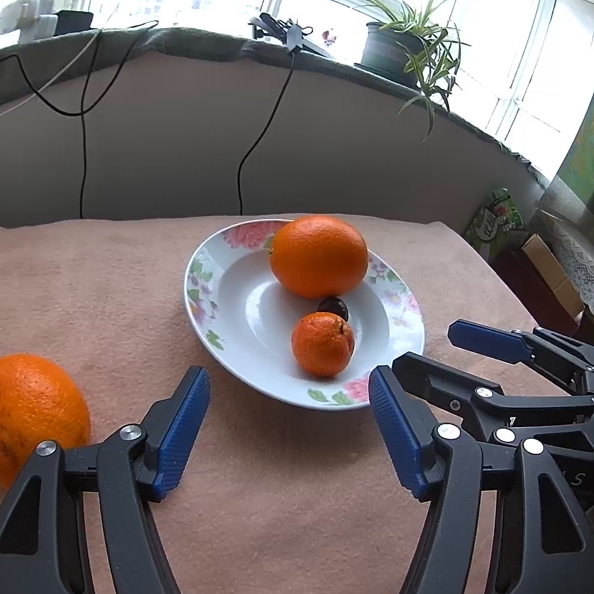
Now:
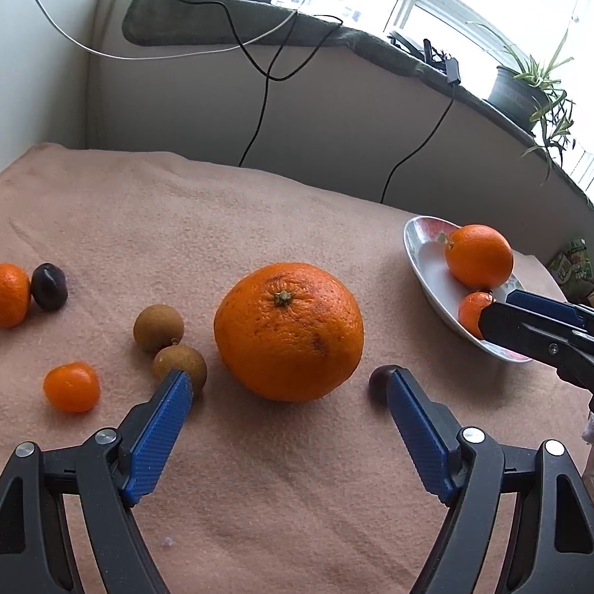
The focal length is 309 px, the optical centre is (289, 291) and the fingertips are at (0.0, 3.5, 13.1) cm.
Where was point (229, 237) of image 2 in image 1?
[15, 315]
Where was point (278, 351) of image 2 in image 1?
out of view
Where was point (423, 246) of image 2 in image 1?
[239, 264]
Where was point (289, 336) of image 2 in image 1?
out of view
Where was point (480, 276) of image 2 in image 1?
[317, 284]
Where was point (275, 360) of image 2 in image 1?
out of view
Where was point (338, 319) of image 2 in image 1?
[17, 424]
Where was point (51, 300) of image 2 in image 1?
out of view
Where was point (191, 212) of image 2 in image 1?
out of view
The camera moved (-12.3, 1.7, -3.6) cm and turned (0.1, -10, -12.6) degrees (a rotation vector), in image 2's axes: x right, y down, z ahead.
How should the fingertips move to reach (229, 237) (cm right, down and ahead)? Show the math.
Same point in image 1: (15, 315)
Lens distortion: too large to triangulate
Estimated depth ~ 22.4 cm
Right of the camera ~ -4.5 cm
Down from the camera ~ -4.0 cm
From the fingertips = (right, down, depth) - fingertips = (-4.5, -4.0, 22.4) - (0.0, 3.5, 13.1) = (-4.5, -7.5, 9.3) cm
Between the fingers? no
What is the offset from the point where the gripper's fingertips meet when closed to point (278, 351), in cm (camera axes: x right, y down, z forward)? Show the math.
Same point in image 1: out of view, so can't triangulate
Estimated depth ~ 12.3 cm
Right of the camera = (x - centre x) * depth / focal length = (278 - 289) * 12.3 / 309 = -0.4 cm
Down from the camera = (y - centre y) * depth / focal length = (351 - 291) * 12.3 / 309 = 2.4 cm
From the fingertips = (right, down, depth) - fingertips = (-0.4, 2.4, 12.3) - (0.0, 3.5, 13.1) = (-0.4, -1.1, -0.8) cm
Between the fingers? maybe
